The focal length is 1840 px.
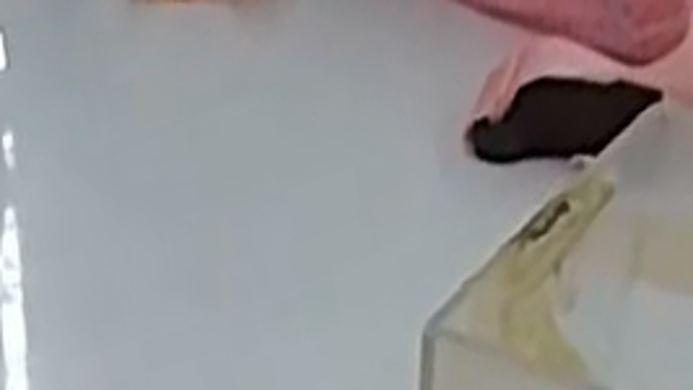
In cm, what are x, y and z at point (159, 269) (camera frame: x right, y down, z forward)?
(-4.3, 1.7, 42.1)

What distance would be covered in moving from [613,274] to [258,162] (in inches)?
5.30

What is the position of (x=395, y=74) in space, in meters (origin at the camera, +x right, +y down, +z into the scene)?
(0.013, -0.032, 0.489)

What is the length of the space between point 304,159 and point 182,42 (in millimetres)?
69

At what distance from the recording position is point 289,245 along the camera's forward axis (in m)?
0.43

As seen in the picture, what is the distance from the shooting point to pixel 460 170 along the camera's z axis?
1.498 feet

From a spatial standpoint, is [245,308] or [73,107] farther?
[73,107]

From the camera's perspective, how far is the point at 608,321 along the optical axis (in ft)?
1.13

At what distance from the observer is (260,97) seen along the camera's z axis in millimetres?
480

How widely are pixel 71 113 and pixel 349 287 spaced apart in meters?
0.09

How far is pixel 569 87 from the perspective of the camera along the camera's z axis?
452 mm

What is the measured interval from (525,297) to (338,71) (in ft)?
0.64

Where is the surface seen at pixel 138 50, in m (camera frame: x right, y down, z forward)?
(-0.058, -0.040, 0.507)

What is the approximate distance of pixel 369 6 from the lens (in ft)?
1.71

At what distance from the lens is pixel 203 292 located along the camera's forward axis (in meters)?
0.42

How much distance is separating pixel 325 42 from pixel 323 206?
0.07m

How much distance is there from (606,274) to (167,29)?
20.7cm

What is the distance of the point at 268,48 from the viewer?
0.51m

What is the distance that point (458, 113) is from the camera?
47.5 cm
